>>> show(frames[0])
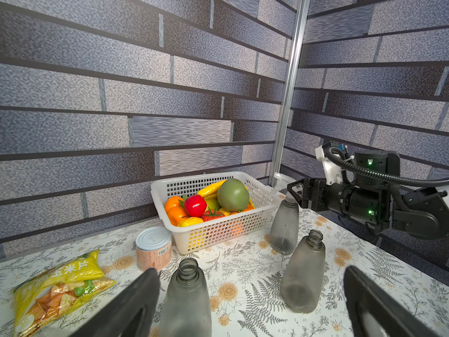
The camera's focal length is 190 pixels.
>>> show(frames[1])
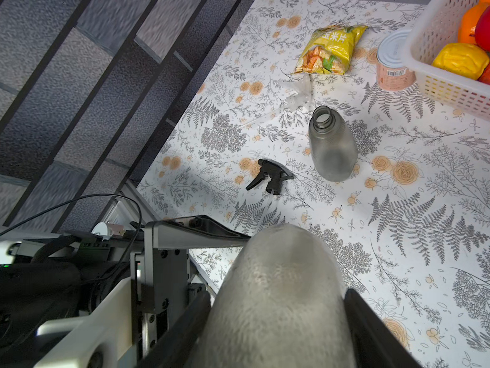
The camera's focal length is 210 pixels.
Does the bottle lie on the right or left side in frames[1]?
right
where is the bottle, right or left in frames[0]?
right
